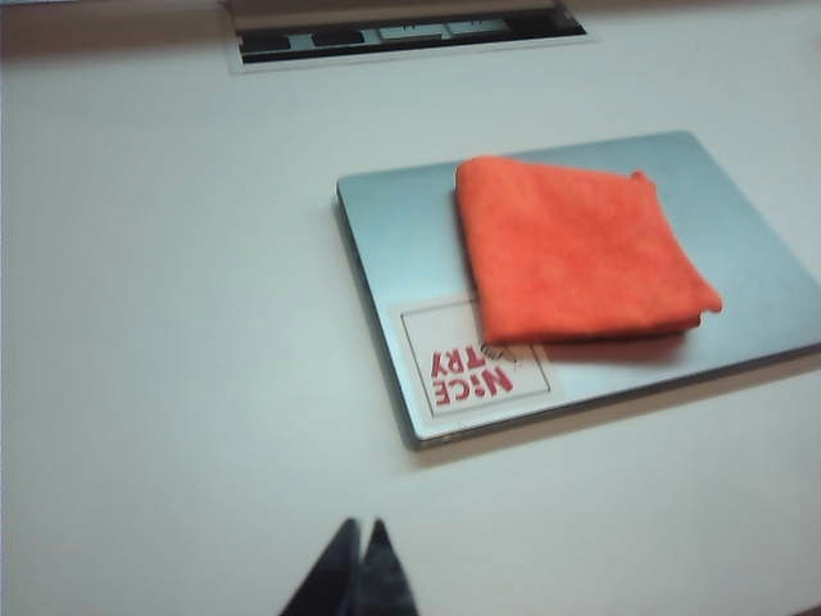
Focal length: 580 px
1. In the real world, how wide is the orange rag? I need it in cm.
Approximately 15.5 cm
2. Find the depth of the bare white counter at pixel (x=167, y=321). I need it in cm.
Approximately 38.7 cm
